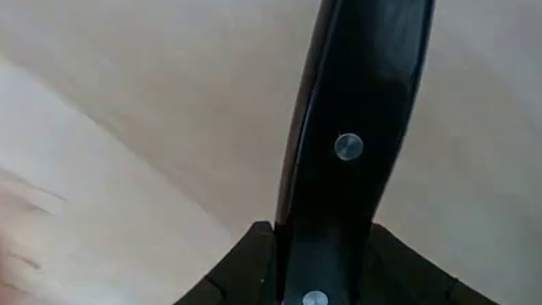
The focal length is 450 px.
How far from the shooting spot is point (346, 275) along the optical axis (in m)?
0.096

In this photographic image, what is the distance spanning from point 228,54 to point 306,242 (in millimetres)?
62

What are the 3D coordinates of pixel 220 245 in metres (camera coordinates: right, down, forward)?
(-0.022, 0.041, 0.195)

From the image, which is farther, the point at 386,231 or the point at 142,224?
the point at 142,224

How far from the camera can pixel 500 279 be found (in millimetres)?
141

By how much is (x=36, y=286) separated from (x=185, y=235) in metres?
0.077

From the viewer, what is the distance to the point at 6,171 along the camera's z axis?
0.627 ft

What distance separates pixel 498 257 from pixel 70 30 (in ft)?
0.483

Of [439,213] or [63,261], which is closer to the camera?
[439,213]

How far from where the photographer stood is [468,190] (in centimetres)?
13.5

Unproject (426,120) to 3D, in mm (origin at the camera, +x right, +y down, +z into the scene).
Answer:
(46, -9, 130)

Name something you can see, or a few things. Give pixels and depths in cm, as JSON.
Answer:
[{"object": "black-handled knife", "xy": [350, 109], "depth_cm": 8.3}]

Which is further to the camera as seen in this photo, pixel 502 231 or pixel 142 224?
pixel 142 224

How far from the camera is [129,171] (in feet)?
0.618

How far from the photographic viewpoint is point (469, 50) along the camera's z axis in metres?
0.125

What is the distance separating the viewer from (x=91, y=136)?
0.608 feet

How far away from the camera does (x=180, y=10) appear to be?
0.413 ft

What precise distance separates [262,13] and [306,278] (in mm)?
73
